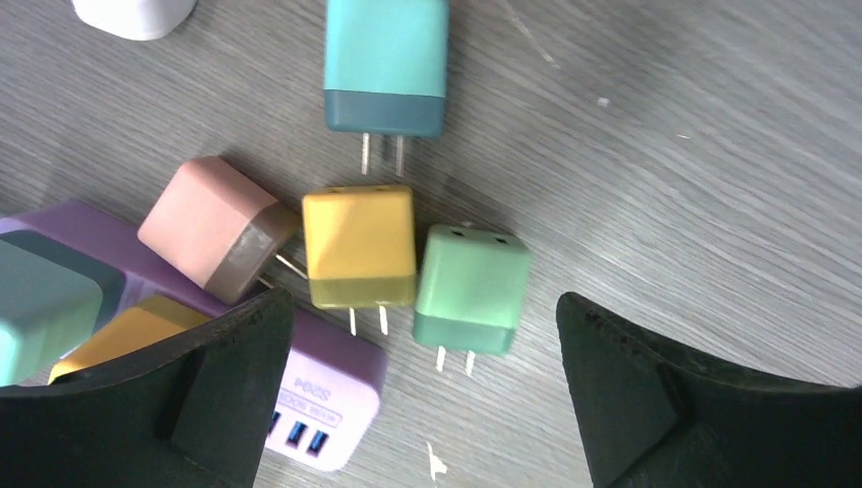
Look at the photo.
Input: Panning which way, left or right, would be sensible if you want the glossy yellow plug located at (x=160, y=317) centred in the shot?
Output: left
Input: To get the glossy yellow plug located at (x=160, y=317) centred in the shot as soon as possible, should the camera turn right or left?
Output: left
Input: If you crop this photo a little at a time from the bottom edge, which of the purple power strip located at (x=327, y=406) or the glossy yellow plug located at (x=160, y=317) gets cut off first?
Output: the purple power strip
